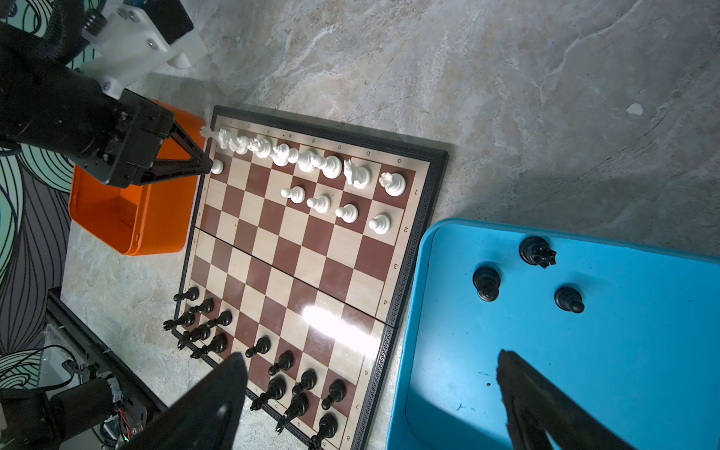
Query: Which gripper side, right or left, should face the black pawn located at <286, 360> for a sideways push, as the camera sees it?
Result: left
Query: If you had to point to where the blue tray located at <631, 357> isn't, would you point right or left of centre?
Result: left
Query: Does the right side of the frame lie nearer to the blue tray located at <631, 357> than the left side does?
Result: yes
